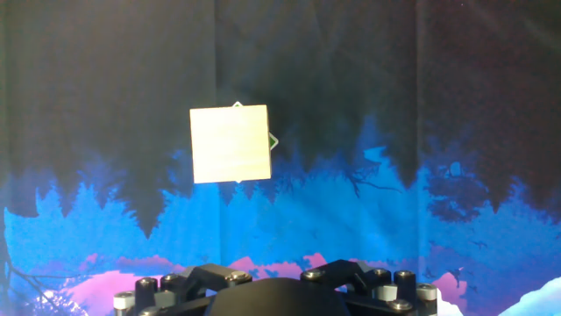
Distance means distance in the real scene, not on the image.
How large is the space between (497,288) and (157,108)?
41.0 centimetres

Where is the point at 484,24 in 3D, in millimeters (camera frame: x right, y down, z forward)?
(216, -139, 426)

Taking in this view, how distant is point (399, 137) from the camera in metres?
0.42

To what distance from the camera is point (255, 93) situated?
42.2 cm

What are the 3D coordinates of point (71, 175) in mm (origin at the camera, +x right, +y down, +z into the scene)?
(-223, 22, 419)

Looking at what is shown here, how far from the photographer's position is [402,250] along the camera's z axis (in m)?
0.42

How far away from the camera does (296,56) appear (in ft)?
1.39

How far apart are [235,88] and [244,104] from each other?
0.02 m

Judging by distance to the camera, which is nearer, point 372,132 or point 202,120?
point 202,120

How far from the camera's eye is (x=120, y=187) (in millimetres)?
420

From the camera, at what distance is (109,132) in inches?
16.50

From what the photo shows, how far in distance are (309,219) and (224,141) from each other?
0.511 ft

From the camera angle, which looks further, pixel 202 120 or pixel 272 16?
pixel 272 16

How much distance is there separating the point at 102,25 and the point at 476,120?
40.9 centimetres

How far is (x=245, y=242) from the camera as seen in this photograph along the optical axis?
422mm

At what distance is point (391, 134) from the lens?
1.394 ft

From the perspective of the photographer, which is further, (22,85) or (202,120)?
(22,85)

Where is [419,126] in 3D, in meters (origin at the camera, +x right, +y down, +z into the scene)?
(0.146, -0.029, 0.425)

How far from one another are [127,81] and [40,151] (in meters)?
0.12

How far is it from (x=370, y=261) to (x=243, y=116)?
0.22 m

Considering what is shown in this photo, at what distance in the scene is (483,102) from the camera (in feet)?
1.40
